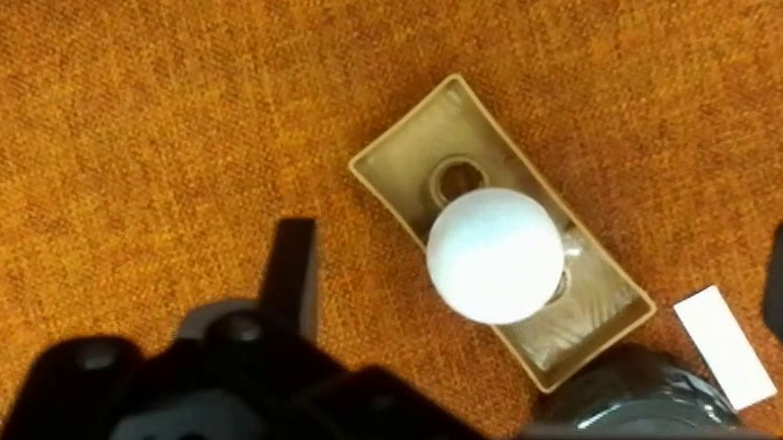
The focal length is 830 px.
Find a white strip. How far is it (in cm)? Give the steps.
Pixel: (706, 316)
Endpoints: (694, 296), (757, 402)
Apparent size = sqrt((757 - 694)^2 + (402 - 296)^2) = 123 px
Actual size: about 3.9 cm
Distance from the camera = focal length * actual size / apparent size = 830 * 3.9 / 123 = 26.3 cm
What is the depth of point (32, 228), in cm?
25.4
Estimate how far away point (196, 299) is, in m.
0.254
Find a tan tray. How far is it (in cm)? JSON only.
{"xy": [445, 152], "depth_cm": 24.3}
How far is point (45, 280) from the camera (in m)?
0.255
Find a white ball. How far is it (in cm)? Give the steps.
Pixel: (496, 245)
Endpoints: (486, 188), (503, 322)
Apparent size = sqrt((503 - 486)^2 + (322 - 188)^2) = 135 px
Actual size: about 3.6 cm
Distance from the camera = focal length * actual size / apparent size = 830 * 3.6 / 135 = 22.1 cm
